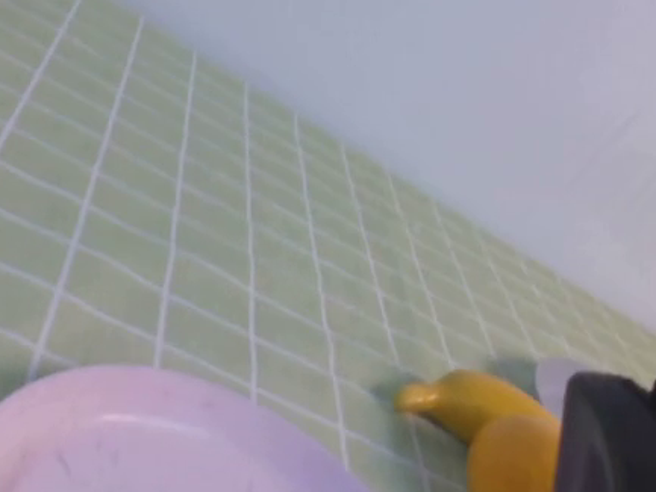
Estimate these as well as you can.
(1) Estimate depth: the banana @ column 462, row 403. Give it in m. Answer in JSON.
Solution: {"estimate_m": 0.471}
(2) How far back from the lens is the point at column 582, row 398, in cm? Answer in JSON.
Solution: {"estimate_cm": 10.6}
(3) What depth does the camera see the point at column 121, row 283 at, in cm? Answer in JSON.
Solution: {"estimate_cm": 40.7}
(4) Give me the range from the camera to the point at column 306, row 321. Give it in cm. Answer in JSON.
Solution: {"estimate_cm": 48.2}
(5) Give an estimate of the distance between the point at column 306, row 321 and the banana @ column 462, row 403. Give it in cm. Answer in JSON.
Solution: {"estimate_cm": 9.0}
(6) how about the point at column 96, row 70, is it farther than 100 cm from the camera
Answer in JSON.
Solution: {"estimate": false}
